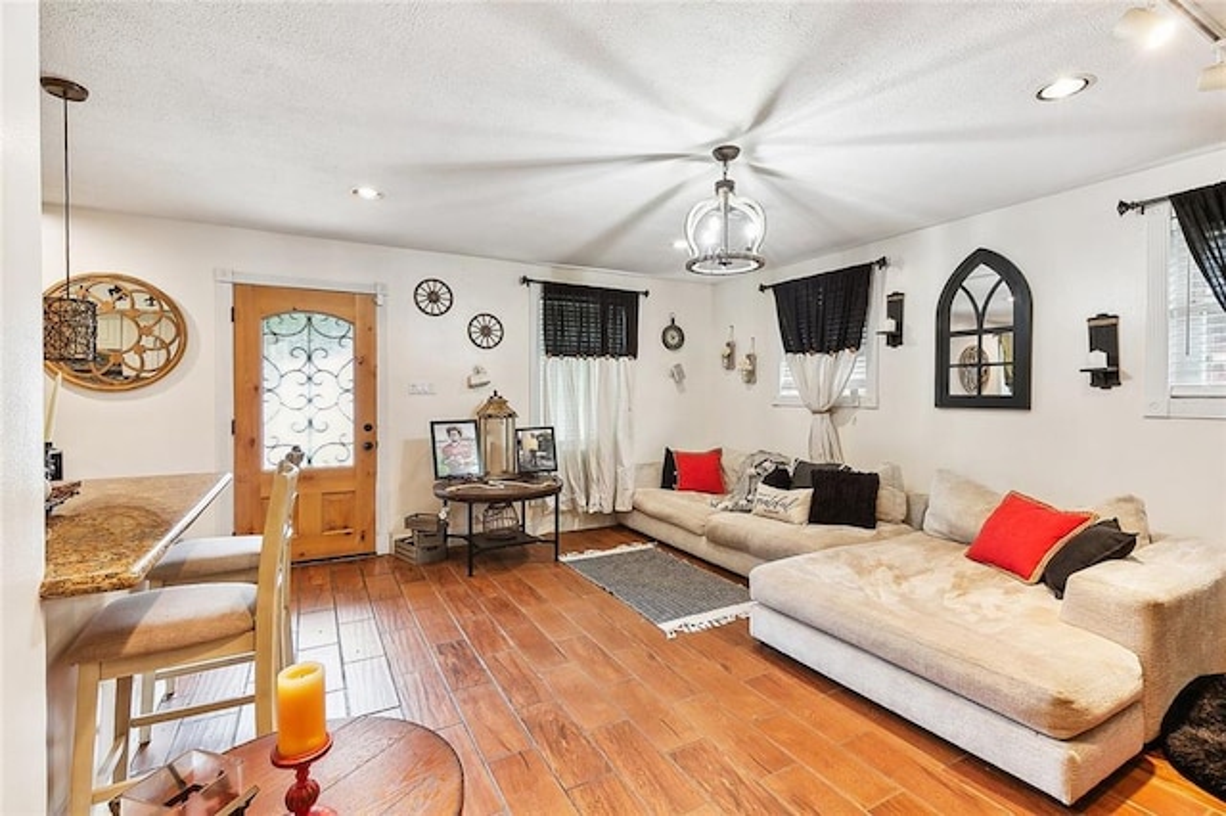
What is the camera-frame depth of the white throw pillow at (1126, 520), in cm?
280.9
